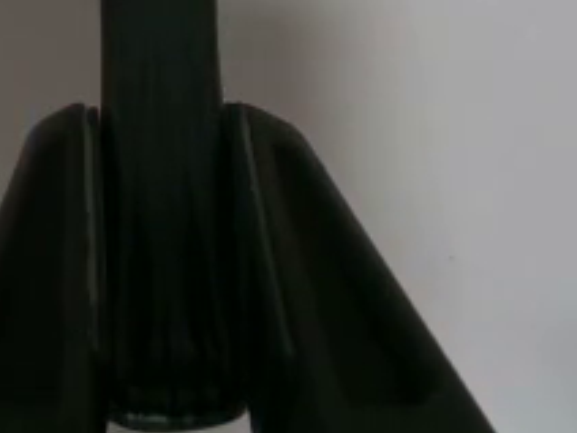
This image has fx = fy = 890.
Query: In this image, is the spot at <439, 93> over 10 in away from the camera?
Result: No
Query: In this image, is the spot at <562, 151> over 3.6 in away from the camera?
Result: Yes
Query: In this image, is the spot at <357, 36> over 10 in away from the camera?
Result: No
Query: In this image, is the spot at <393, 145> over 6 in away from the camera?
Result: Yes
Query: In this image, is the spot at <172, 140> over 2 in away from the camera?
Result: Yes
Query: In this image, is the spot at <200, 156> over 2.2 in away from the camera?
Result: Yes
